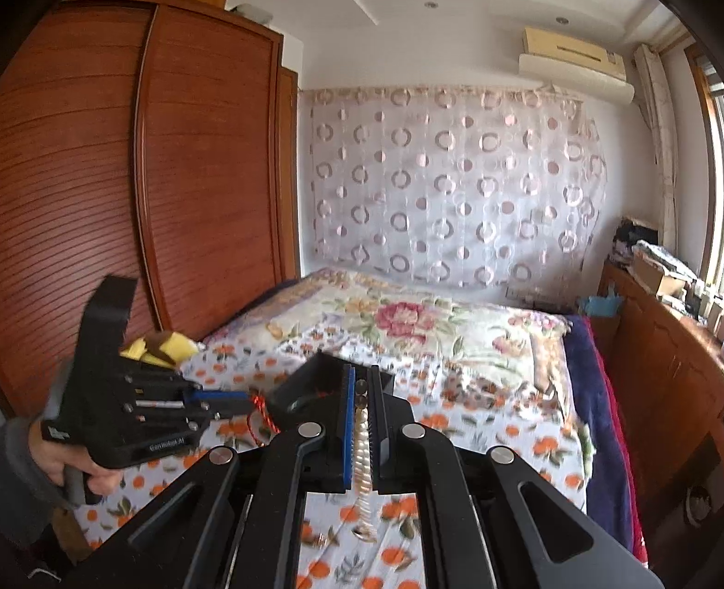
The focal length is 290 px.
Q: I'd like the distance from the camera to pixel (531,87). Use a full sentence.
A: The range from the camera to pixel (531,87) is 1.31 m.
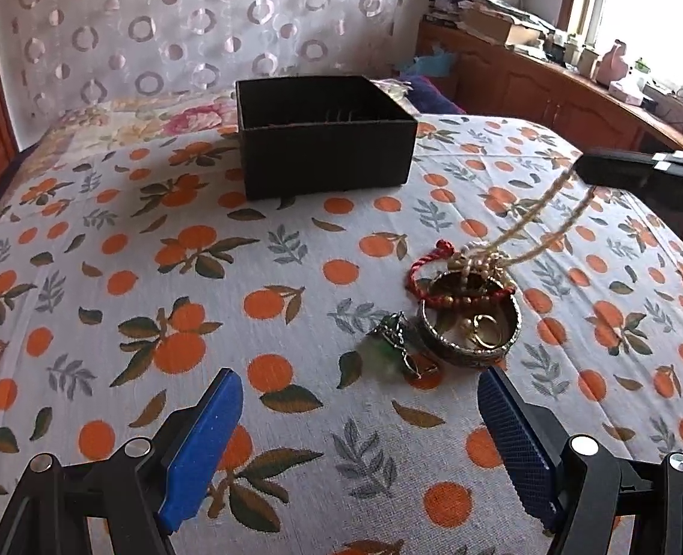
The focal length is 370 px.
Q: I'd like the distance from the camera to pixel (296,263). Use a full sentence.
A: The range from the camera to pixel (296,263) is 0.22 m.
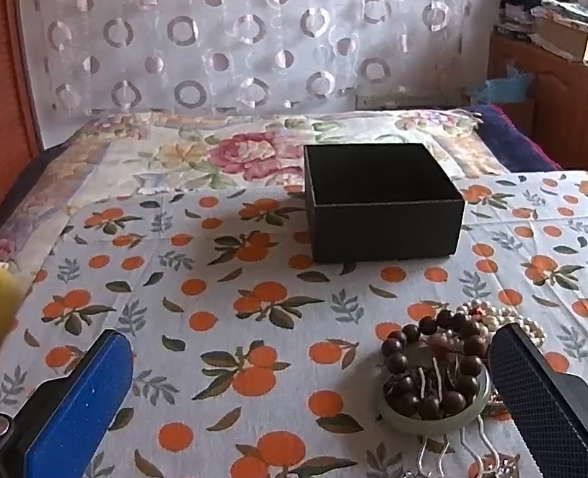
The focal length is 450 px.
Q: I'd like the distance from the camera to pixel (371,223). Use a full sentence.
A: The range from the camera to pixel (371,223) is 0.35 m.
